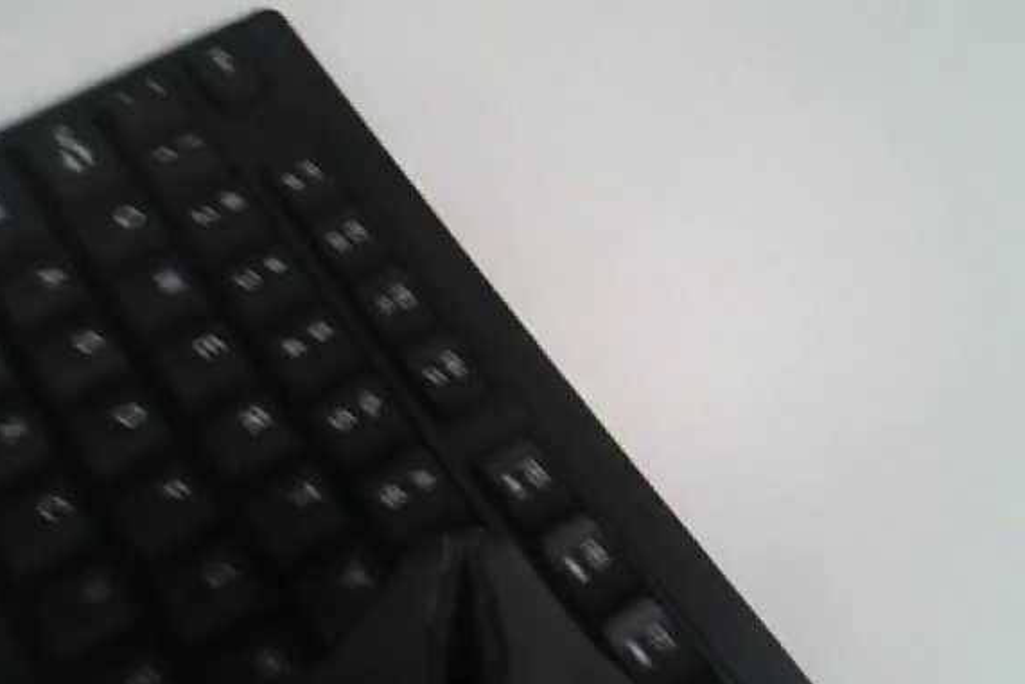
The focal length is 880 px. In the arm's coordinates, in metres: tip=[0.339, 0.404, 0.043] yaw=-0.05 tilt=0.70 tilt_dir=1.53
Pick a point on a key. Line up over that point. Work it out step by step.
Key: at (88, 609)
Where the gripper would land: (454, 657)
Offset right in the picture ≈ -0.063 m
Offset up in the picture ≈ 0.007 m
Picture right, in the arm's axes = (cos(yaw), sin(yaw)) = (cos(-0.05), sin(-0.05)) = (0.999, -0.050)
Picture up, in the arm's axes = (-sin(yaw), cos(yaw)) = (0.050, 0.999)
Move = offset right * picture right + offset up * picture up = -0.063 * (0.999, -0.050) + 0.007 * (0.050, 0.999) = (-0.063, 0.010) m
New position = tip + move = (0.339, 0.404) + (-0.063, 0.010) = (0.276, 0.414) m
Distance to move = sqrt((-0.063)^2 + 0.010^2) = 0.064 m
Already lined up (within 0.02 m)? 0.064 >= 0.02, so no
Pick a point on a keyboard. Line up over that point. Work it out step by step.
Keyboard: at (196, 368)
Where the gripper would land: (454, 657)
Offset right in the picture ≈ -0.051 m
Offset up in the picture ≈ 0.053 m
Picture right, in the arm's axes = (cos(yaw), sin(yaw)) = (cos(-0.05), sin(-0.05)) = (0.999, -0.050)
Picture up, in the arm's axes = (-sin(yaw), cos(yaw)) = (0.050, 0.999)
Move = offset right * picture right + offset up * picture up = -0.051 * (0.999, -0.050) + 0.053 * (0.050, 0.999) = (-0.048, 0.055) m
New position = tip + move = (0.339, 0.404) + (-0.048, 0.055) = (0.291, 0.459) m
Distance to move = sqrt((-0.048)^2 + 0.055^2) = 0.073 m
Already lined up (within 0.02 m)? 0.073 >= 0.02, so no
